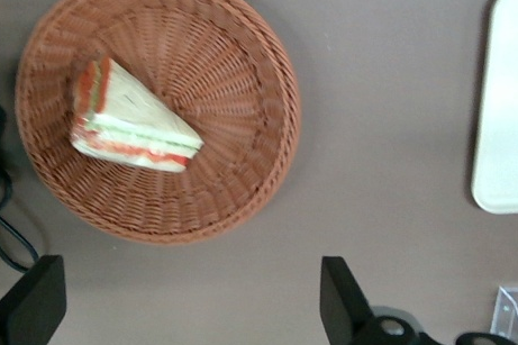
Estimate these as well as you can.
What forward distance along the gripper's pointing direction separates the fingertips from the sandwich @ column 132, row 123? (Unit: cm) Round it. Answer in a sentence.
The gripper's remaining advance to be level with the sandwich @ column 132, row 123 is 24 cm.

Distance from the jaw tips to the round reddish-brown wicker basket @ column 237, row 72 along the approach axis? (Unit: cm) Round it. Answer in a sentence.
The round reddish-brown wicker basket @ column 237, row 72 lies ahead of the gripper tips, along the gripper axis, by 32 cm.

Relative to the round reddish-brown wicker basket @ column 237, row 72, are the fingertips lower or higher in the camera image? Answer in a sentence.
In the camera image, the fingertips appear lower than the round reddish-brown wicker basket @ column 237, row 72.

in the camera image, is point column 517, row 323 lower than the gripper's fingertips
Yes.

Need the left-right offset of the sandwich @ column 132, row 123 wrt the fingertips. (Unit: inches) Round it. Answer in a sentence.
Laterally, the sandwich @ column 132, row 123 lies away from the gripper tips by 3 in to the left.

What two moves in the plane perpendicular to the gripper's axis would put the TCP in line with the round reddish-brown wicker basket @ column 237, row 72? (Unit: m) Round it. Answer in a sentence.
In the tool frame, pointing the fingers straight at the round reddish-brown wicker basket @ column 237, row 72 calls for a shift of 0.02 m to the right and 0.05 m up.

